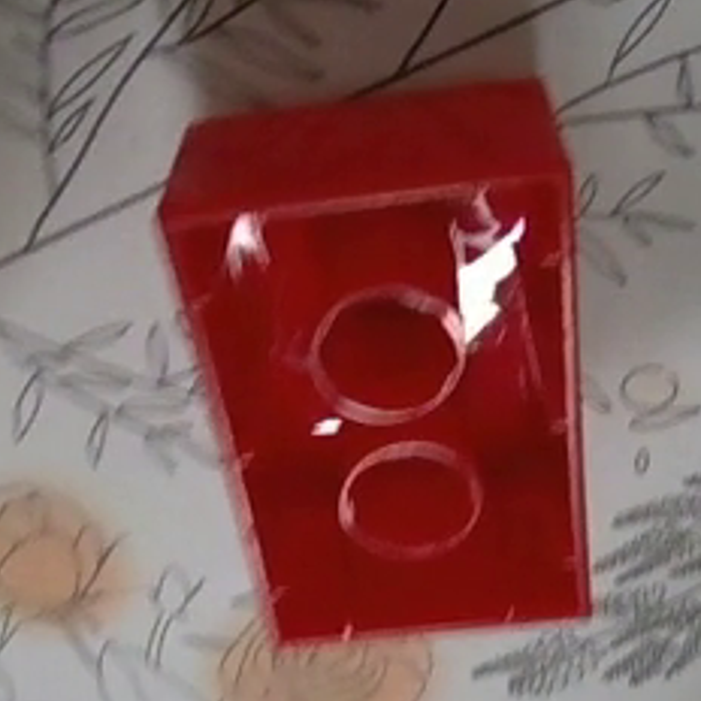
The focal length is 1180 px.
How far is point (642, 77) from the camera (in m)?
0.106
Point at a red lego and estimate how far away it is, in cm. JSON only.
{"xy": [370, 249], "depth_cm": 9.6}
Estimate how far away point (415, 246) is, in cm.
9.6
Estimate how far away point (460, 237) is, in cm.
9.5
